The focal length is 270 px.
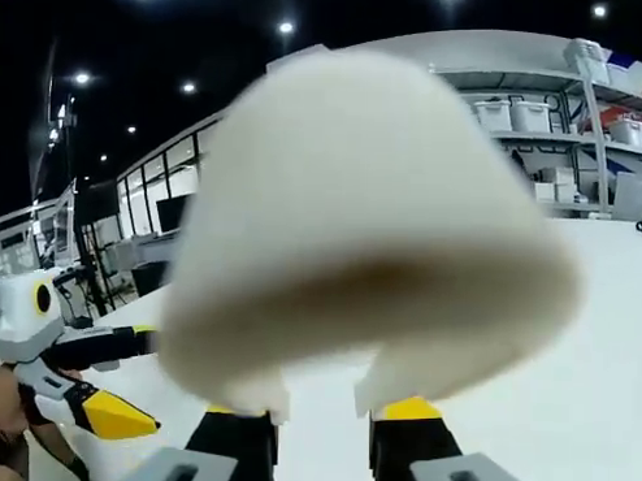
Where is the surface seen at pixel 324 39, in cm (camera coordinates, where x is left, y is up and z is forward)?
(-4.2, 235.1, 257.1)

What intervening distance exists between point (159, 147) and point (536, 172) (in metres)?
5.81

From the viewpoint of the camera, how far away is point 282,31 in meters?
2.38

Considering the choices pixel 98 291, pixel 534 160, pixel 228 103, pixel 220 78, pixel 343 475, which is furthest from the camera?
pixel 228 103

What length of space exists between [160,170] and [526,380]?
221.73 inches

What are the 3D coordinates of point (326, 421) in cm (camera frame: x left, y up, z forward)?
(-0.5, -14.2, 18.2)

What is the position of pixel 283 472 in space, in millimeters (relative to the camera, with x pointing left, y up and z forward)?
(25, -155, 135)

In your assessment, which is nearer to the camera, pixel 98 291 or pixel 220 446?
pixel 220 446

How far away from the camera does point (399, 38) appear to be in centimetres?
231.7

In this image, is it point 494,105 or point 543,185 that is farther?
point 543,185

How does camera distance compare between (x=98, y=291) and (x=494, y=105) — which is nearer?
(x=98, y=291)

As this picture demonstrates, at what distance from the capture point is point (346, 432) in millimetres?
169

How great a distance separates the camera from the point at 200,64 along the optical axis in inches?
104.17

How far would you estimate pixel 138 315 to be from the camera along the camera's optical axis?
18.44 inches

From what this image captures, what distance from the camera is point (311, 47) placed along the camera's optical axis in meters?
2.51

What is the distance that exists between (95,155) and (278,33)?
3995 millimetres

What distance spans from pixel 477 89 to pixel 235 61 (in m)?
2.77

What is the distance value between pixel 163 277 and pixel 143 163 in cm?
383.5

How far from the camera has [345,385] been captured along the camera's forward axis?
22.5cm

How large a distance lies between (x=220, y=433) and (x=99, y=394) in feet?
0.38

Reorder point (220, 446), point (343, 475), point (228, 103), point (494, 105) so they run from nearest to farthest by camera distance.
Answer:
point (220, 446) < point (343, 475) < point (494, 105) < point (228, 103)

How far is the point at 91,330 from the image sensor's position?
0.626 ft

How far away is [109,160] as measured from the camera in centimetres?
411.5
